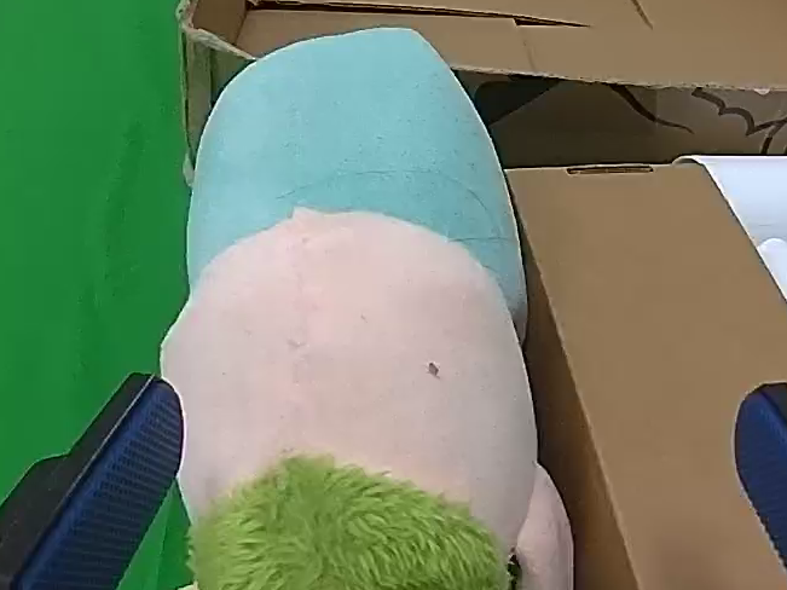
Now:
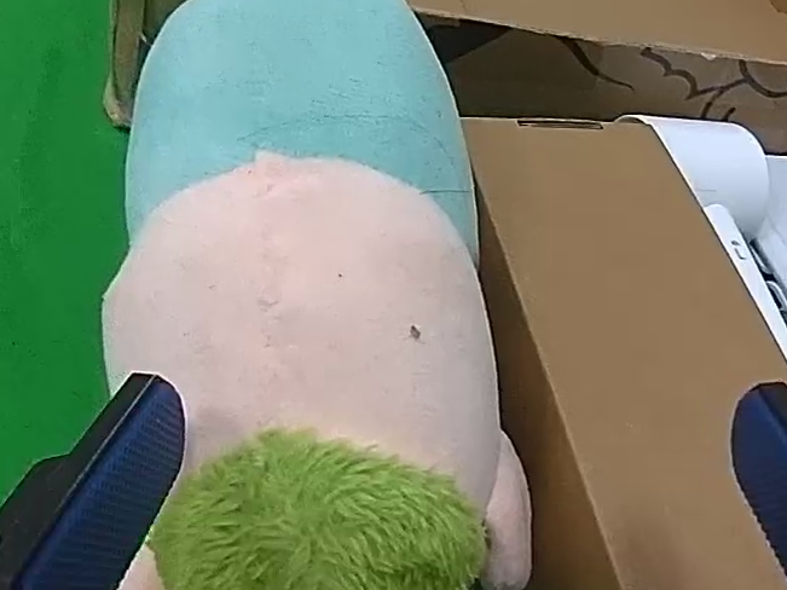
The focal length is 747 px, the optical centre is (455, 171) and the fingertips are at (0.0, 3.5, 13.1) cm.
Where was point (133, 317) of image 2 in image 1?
[182, 362]
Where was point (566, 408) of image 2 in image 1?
[600, 440]
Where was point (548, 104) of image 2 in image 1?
[602, 151]
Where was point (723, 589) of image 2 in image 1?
out of view
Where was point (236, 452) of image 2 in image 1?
[262, 477]
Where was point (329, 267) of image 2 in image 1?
[354, 311]
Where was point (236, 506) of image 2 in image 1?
[260, 525]
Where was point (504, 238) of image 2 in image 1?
[549, 284]
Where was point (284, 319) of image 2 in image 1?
[310, 358]
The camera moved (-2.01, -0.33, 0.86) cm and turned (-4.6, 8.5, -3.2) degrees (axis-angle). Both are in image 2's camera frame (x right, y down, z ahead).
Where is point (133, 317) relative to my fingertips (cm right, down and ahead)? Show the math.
Same point in image 1: (182, 362)
Lens distortion: large, but it has little effect on this depth
Without the rotation = (182, 362) rotated by (4.6, -8.5, 3.2) degrees = (45, 291)
Parallax in x = 45 - 133 = -88 px
Pixels from centre = 45 - 455 = -410 px
Depth = (focal length · move right - pixels from centre · move ahead) / parallax = (747 · (-2.01) - (-410) · 0.86) / (-88) = (-1501.47 - (-352.6)) / (-88) = -1148.87 / (-88) = 13.1 cm
Right of the camera ≈ -6.1 cm
Down from the camera ≈ 2.8 cm
From the fingertips = (right, down, depth) - fingertips = (-6.1, 2.8, 13.1) - (0.0, 3.5, 13.1) = (-6.1, -0.7, 0.0) cm
Between the fingers? no
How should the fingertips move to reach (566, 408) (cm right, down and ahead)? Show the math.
Same point in image 1: (600, 440)
Lens distortion: large, but it has little effect on this depth
Without the rotation = (600, 440) rotated by (4.6, -8.5, 3.2) degrees = (472, 375)
Parallax in x = 472 - 566 = -94 px
Pixels from centre = 472 - 455 = 17 px
Depth = (focal length · move right - pixels from centre · move ahead) / parallax = (747 · (-2.01) - 17 · 0.86) / (-94) = (-1501.47 - 14.62) / (-94) = -1516.09 / (-94) = 16.1 cm
Right of the camera ≈ 2.5 cm
Down from the camera ≈ 5.3 cm
From the fingertips = (right, down, depth) - fingertips = (2.5, 5.3, 16.1) - (0.0, 3.5, 13.1) = (2.5, 1.8, 3.0) cm
Between the fingers? no
